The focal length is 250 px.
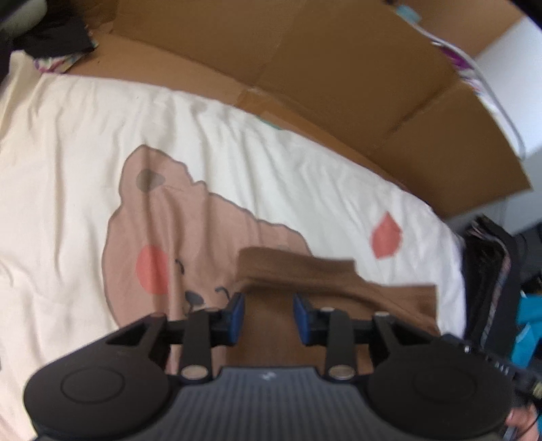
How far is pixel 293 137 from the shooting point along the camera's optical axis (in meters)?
0.304

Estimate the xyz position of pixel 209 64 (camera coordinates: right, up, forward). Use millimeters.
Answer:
(-97, 281, 338)

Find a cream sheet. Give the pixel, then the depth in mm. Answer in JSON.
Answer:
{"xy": [68, 152], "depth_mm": 180}

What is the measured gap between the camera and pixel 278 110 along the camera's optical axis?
1.123 feet

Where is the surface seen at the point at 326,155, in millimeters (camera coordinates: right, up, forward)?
(78, 105, 315)

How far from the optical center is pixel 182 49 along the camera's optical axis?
321mm

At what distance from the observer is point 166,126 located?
22.7 cm

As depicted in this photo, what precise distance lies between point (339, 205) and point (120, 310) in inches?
9.86

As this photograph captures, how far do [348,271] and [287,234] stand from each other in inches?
2.83

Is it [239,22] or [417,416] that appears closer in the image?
[417,416]

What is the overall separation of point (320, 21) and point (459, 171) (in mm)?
306

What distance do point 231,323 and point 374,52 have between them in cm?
34.7

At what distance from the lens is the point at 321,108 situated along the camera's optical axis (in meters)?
0.344

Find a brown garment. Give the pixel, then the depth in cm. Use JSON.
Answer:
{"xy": [338, 299], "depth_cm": 19.1}

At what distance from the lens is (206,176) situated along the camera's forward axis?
0.732 ft

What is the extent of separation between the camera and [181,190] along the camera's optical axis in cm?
20.8

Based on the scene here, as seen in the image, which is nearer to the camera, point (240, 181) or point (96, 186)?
point (96, 186)

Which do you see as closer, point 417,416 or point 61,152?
point 417,416

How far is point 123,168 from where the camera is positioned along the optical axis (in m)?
0.190
